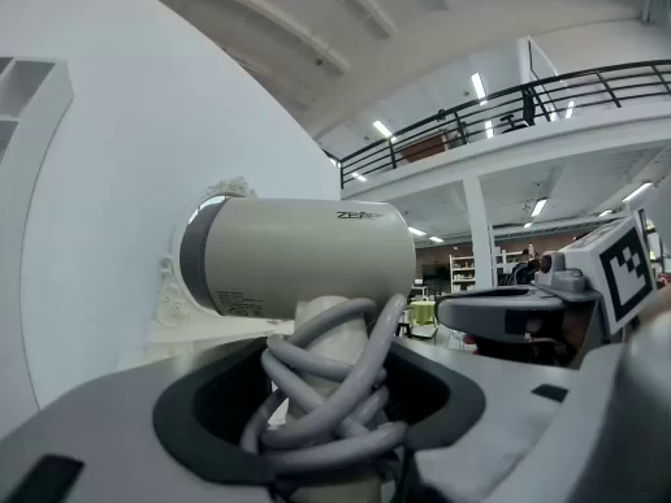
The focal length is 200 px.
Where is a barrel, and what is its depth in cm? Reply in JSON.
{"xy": [297, 256], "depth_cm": 9.7}
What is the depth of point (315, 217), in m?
0.10
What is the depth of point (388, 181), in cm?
348.6
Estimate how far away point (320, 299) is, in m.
0.10
